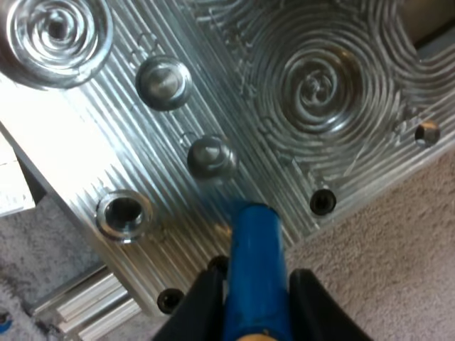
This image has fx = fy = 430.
[request] If the photo were rotated 180 degrees, which side of the metal fixture at (163, 78) would the blue cylinder at (257, 309) be on, right or left?
[reply] left
[request] Looking through the camera, which side of the blue cylinder at (257, 309) does the metal fixture at (163, 78) not sit on, left or right?
[reply] right
[request] If detections are sorted by top-left-origin y in ascending order, which comes first, the blue cylinder at (257, 309) or the metal fixture at (163, 78)?
[reply] the metal fixture
[request] With depth measured from the camera, does `depth(the blue cylinder at (257, 309)) > depth(the metal fixture at (163, 78))` hold?
[reply] no
